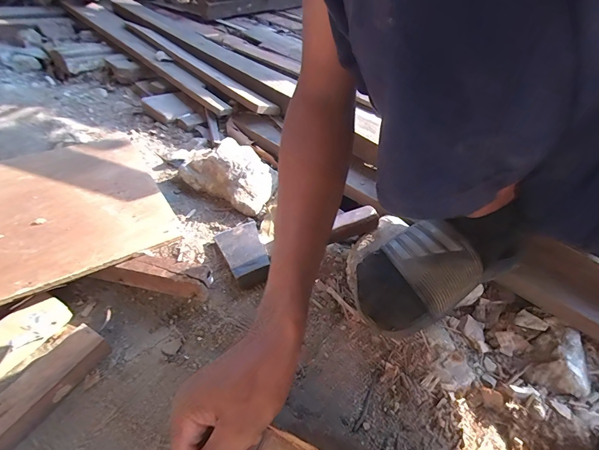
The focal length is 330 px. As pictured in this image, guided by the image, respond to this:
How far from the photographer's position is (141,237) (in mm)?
453

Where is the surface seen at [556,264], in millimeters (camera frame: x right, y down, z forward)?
(338, 52, 435)

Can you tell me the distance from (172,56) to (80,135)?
13.94 inches

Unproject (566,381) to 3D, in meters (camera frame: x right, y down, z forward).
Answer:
(0.310, 0.181, 0.385)

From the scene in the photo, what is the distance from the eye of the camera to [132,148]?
0.67 m

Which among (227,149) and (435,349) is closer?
(435,349)

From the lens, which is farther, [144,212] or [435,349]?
[144,212]

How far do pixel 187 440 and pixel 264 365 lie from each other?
0.07m

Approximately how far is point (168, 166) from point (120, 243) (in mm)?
257

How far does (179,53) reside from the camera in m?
0.83

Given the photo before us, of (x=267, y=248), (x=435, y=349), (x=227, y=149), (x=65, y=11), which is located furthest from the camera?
(x=65, y=11)

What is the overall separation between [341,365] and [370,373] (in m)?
0.04

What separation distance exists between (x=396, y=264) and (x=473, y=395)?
0.18 meters

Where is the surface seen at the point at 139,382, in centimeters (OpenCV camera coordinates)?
(-17.9, 17.6, 37.2)

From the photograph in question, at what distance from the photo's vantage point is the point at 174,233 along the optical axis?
1.524 ft

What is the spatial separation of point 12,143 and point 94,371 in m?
0.60

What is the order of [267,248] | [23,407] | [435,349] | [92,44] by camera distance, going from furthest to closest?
[92,44]
[267,248]
[435,349]
[23,407]

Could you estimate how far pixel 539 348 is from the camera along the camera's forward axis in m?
0.42

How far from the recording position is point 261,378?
0.22m

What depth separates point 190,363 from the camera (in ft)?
1.28

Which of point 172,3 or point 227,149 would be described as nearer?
point 227,149

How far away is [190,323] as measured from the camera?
1.399 feet

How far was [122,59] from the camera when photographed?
0.93 meters
